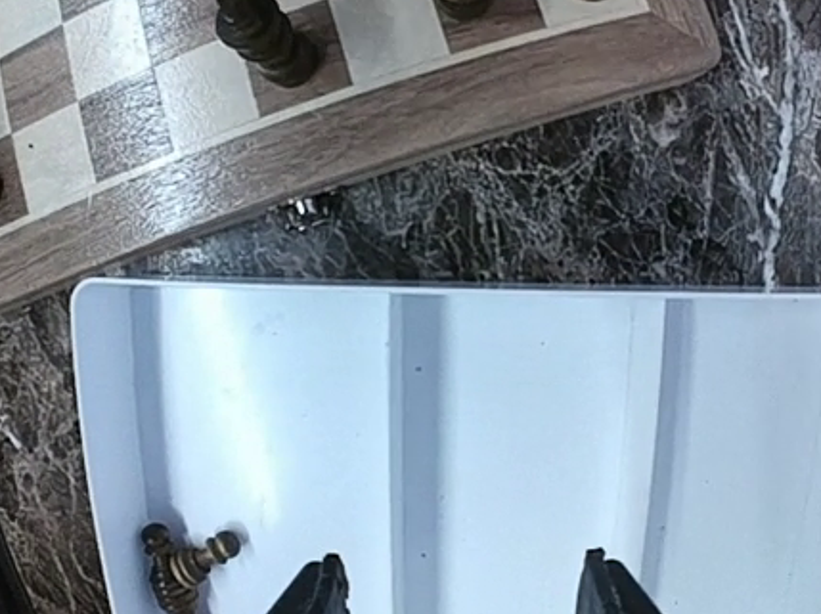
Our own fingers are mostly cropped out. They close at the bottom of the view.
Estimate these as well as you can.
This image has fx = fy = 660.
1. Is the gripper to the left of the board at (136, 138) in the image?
no
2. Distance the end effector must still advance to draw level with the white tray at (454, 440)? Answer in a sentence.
Ignoring sideways offset, the white tray at (454, 440) is ahead of the fingertips along the approach axis by 4.3 in.
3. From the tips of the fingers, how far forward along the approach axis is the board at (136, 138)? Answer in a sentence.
For the fingertips to be even with the board at (136, 138), the arm must advance 5.0 in.
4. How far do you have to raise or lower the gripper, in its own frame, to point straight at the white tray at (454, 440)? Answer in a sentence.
The gripper's vertical error to the white tray at (454, 440), expressed in its own frame, is 2.5 in down.
